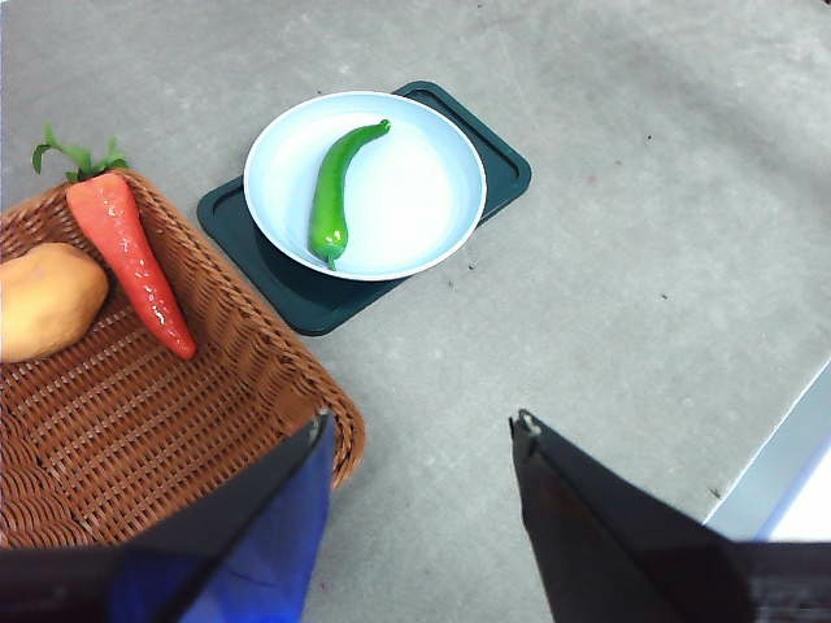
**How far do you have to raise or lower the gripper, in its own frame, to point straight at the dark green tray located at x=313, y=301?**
down 82 mm

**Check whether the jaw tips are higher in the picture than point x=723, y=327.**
no

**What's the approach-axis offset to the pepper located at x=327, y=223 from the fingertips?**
approximately 348 mm

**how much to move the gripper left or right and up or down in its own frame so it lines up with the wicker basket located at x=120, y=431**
left 201 mm and down 138 mm

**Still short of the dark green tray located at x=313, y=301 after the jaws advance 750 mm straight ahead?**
no

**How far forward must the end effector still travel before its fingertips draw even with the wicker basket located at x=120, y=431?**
approximately 231 mm

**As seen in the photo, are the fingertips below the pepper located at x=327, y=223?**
yes

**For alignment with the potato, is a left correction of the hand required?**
yes

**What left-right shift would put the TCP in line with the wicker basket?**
left 201 mm

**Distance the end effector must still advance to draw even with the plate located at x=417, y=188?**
approximately 422 mm

